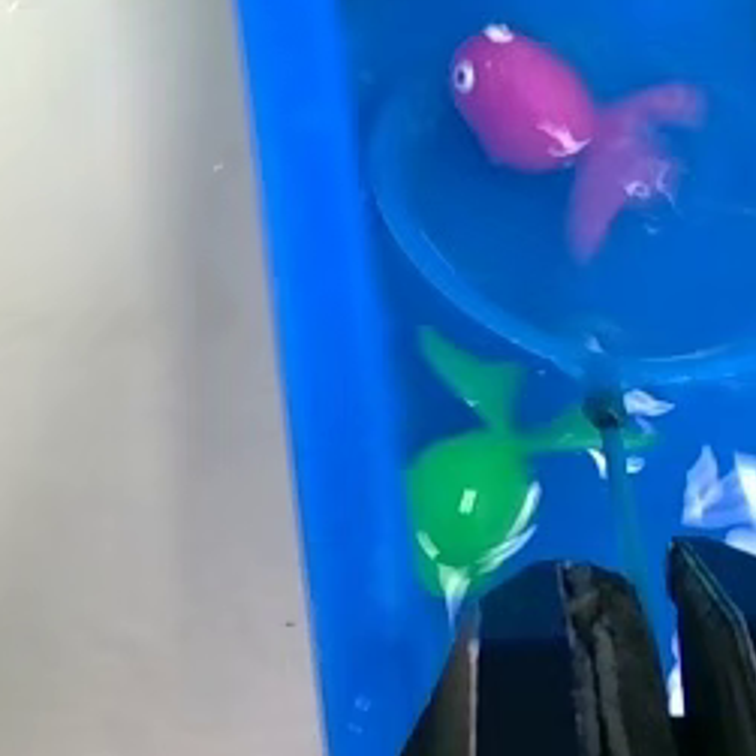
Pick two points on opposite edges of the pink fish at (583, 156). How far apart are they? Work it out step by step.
Actual size ~ 3.3 cm
Endpoints: (465, 118), (677, 187)
Size in the image = sqrt((677 - 465)**2 + (187 - 118)**2) = 223 px
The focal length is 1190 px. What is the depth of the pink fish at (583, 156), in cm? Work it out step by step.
Distance from the camera = focal length * actual size / size in the image = 1190 * 3.3 / 223 = 17.6 cm
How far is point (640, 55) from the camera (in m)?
0.184
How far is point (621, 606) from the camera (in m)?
0.082
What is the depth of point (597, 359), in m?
0.173
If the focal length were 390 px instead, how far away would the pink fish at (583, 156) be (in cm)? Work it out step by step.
Distance from the camera = focal length * actual size / size in the image = 390 * 3.3 / 223 = 5.8 cm
